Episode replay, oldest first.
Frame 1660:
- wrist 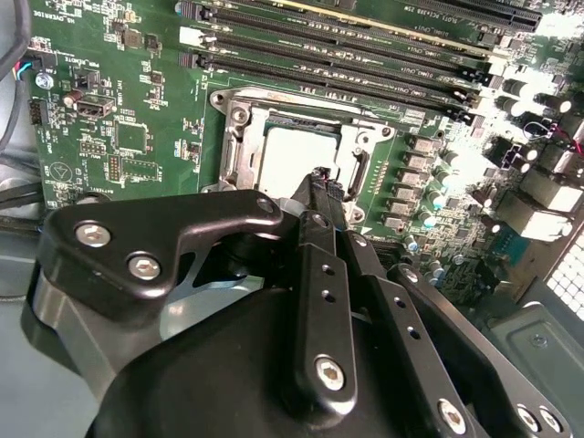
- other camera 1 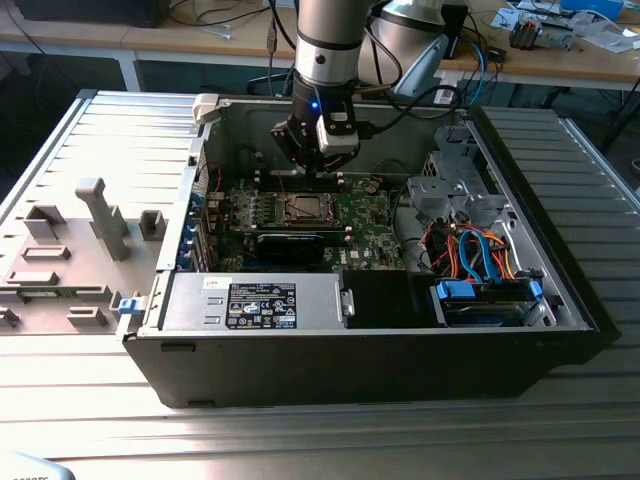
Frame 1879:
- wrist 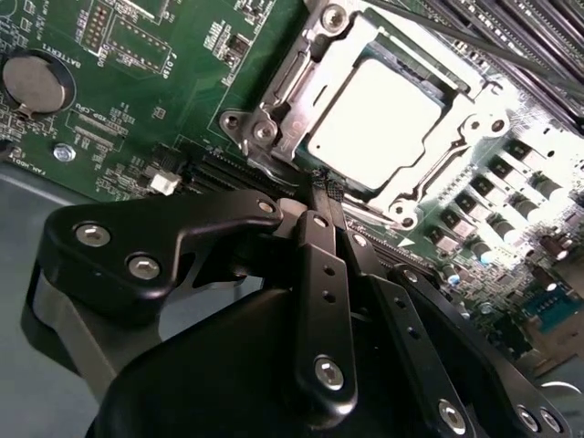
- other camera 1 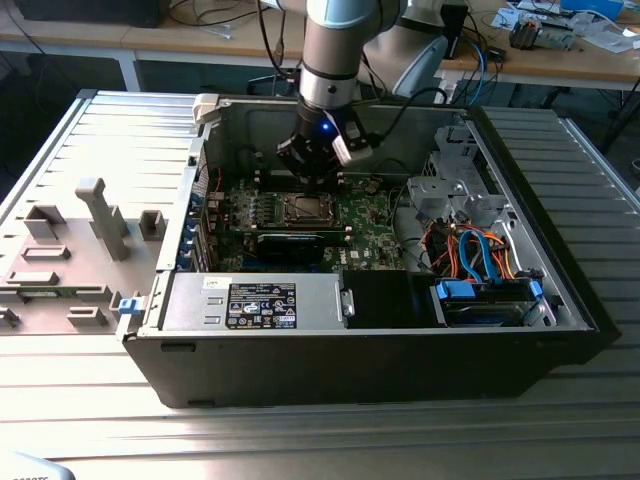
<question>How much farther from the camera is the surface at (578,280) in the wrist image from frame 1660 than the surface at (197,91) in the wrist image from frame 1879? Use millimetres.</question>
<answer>64</answer>
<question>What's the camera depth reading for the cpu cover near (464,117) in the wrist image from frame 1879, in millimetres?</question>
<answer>139</answer>
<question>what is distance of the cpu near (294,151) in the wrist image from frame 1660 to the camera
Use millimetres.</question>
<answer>199</answer>
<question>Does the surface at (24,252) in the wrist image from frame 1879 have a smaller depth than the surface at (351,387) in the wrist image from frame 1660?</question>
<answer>nope</answer>
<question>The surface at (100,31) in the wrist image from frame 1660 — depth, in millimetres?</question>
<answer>172</answer>
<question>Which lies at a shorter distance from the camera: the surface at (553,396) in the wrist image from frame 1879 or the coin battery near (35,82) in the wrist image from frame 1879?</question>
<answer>coin battery near (35,82) in the wrist image from frame 1879</answer>
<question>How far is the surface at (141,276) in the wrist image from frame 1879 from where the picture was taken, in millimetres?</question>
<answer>69</answer>
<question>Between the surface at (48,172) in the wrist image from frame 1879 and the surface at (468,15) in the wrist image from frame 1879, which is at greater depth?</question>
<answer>surface at (48,172) in the wrist image from frame 1879</answer>
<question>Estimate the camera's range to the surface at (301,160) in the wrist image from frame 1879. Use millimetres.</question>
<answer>150</answer>
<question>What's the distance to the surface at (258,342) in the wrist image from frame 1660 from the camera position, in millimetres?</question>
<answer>74</answer>
